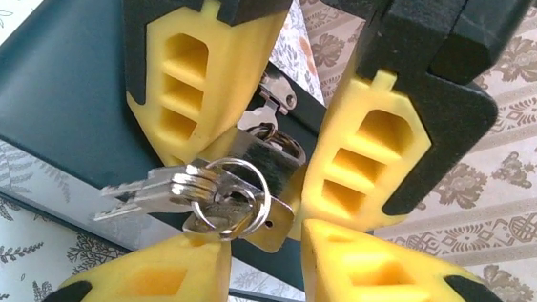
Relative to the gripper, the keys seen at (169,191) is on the left.
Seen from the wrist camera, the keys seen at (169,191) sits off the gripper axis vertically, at 1.7 centimetres up.
